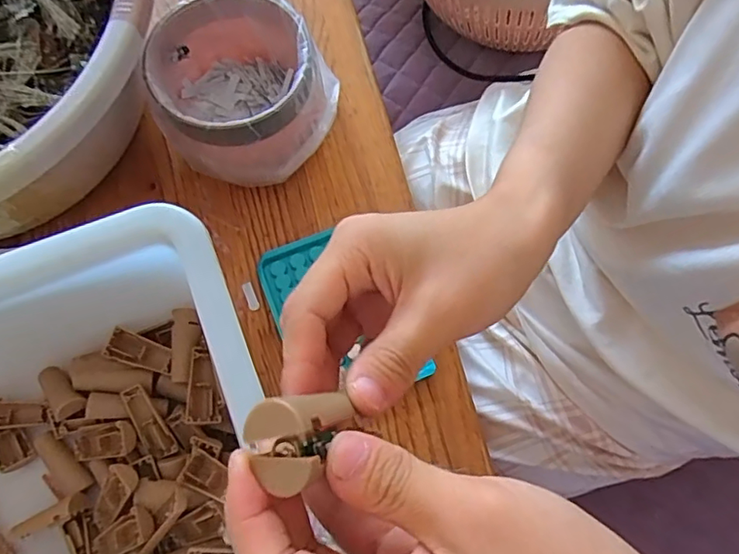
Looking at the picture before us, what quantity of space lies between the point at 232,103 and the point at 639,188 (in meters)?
0.321

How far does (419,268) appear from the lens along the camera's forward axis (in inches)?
7.79

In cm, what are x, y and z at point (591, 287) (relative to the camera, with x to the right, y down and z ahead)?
(14.3, 0.7, 35.5)

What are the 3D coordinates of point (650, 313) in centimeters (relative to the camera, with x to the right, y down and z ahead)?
(16.7, 2.1, 32.8)

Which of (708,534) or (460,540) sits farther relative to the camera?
(708,534)

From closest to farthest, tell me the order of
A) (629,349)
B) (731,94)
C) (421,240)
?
(421,240) < (731,94) < (629,349)

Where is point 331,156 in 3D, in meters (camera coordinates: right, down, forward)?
(-0.031, -0.099, 0.455)

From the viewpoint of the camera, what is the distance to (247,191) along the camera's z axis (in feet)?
1.449

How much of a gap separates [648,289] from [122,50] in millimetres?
340

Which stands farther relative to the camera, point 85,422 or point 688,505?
point 688,505

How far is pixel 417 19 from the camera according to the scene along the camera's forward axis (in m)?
0.610

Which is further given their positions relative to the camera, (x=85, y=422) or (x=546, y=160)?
(x=85, y=422)

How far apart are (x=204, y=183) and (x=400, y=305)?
296 mm

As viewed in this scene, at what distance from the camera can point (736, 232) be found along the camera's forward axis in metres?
0.257

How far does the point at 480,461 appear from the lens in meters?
0.383

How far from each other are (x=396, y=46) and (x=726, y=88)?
420mm

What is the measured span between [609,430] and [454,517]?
29.6 centimetres

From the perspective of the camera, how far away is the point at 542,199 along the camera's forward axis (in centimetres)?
22.6

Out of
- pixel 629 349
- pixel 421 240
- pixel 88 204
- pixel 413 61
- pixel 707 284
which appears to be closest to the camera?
pixel 421 240

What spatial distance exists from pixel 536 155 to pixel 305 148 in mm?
232

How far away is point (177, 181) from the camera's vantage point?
446mm

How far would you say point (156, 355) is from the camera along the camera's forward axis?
0.376m

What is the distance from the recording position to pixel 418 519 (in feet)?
0.497
